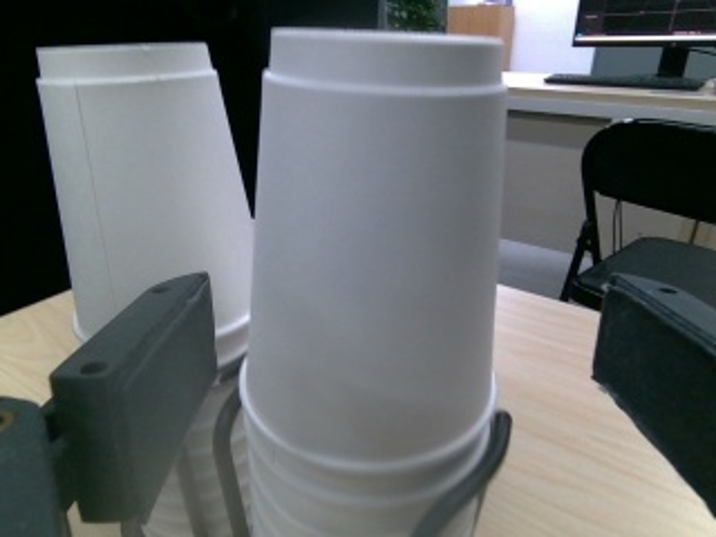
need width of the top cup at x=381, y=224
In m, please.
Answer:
About 0.063 m.
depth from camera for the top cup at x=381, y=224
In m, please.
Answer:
It's roughly 0.110 m from the lens.
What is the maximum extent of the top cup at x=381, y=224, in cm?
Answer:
Best guess, 10.9 cm.
